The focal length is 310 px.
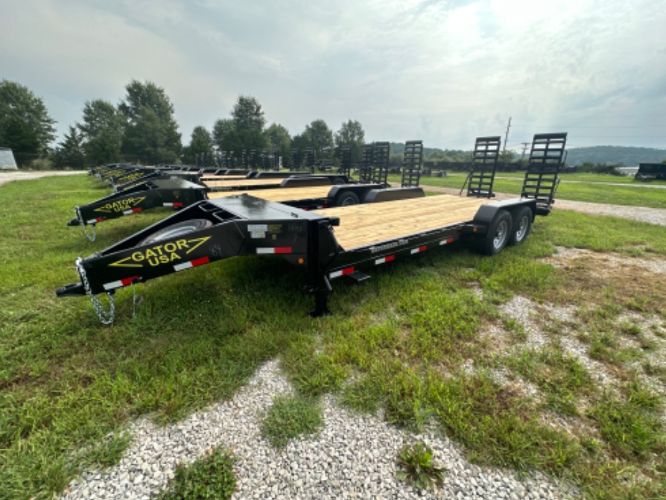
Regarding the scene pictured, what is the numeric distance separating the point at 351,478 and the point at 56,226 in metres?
9.02

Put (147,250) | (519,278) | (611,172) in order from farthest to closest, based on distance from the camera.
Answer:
1. (611,172)
2. (519,278)
3. (147,250)

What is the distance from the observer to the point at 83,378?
8.03ft

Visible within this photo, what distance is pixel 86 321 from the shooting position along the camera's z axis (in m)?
3.21

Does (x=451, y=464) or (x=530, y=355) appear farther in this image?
(x=530, y=355)

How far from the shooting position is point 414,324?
10.7 ft

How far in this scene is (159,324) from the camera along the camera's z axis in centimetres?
319

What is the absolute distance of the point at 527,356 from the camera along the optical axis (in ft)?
9.26

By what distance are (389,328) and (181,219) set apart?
272 cm

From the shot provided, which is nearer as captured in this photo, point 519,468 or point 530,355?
point 519,468

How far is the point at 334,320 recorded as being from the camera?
10.9ft

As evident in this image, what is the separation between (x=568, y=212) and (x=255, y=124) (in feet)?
181

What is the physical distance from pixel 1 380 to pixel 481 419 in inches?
144

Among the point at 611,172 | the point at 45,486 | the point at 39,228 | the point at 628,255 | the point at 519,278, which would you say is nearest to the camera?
the point at 45,486

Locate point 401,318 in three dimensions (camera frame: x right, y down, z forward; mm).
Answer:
(758, 755, 3397)

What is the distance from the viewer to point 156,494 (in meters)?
1.65

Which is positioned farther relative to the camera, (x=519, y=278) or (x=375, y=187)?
(x=375, y=187)

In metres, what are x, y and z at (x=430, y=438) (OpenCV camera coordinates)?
(0.63, 1.23, 2.01)

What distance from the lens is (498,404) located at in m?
2.28

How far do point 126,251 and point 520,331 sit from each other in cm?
381

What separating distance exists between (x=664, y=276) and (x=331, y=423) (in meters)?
5.81

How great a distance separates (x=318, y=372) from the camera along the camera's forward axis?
253 centimetres

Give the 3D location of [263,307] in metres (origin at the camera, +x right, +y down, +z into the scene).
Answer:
(-0.81, 0.66, 3.55)
